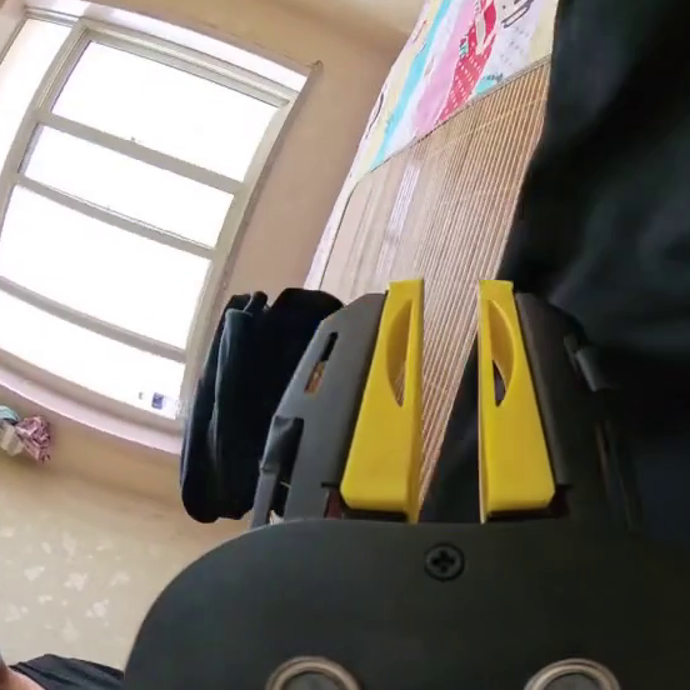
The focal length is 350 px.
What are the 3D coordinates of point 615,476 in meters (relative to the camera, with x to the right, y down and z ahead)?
(0.051, 0.029, 0.053)

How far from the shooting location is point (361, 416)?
79 mm

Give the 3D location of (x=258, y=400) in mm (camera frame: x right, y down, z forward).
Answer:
(-91, 58, 364)

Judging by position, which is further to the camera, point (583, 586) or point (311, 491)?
point (311, 491)

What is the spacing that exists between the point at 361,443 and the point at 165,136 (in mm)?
1618

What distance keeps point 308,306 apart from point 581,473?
1.068 ft

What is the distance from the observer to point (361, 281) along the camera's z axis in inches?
20.61

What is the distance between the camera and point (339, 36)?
1050 mm

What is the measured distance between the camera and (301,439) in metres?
0.078

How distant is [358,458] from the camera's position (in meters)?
0.072

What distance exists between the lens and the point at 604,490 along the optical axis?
0.172 ft

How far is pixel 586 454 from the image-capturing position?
0.058 m

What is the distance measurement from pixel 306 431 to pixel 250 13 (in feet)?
5.344

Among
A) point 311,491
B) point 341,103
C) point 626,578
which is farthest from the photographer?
point 341,103

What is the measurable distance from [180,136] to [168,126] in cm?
7.7

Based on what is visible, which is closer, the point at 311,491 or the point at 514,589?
the point at 514,589

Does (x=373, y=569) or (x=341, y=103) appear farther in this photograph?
(x=341, y=103)

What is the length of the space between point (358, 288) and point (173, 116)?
4.319ft

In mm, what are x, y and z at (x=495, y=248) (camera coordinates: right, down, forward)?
(115, -75, 245)

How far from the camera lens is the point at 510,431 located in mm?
68

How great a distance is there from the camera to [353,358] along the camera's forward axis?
91 millimetres

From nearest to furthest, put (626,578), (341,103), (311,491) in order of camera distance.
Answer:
(626,578)
(311,491)
(341,103)
